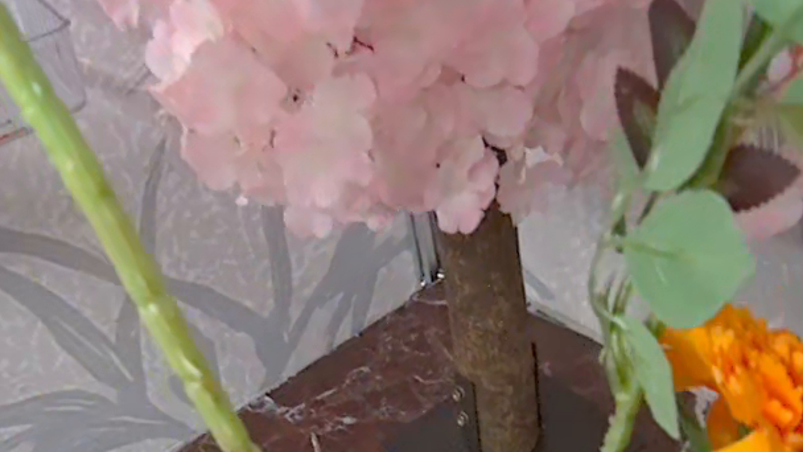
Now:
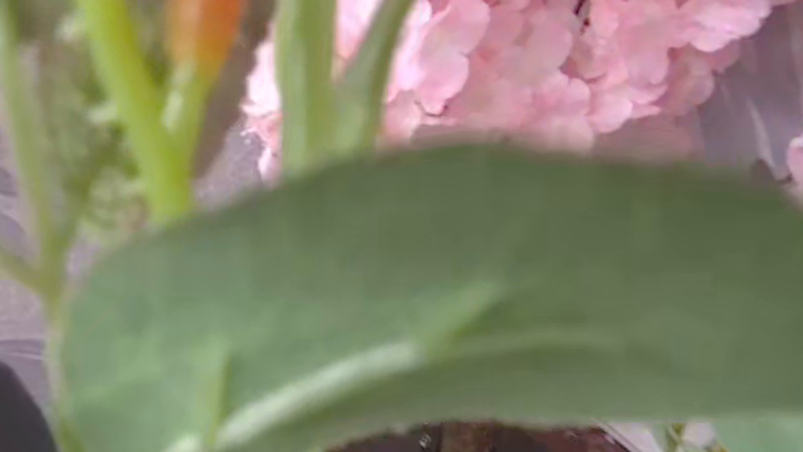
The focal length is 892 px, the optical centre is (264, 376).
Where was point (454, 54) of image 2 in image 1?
out of view
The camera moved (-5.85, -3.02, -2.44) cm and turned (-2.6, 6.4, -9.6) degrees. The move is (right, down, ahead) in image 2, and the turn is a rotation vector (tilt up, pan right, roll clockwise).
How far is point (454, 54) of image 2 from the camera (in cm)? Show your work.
Match in image 1: out of view, so can't triangulate
Estimated depth ≈ 35.7 cm
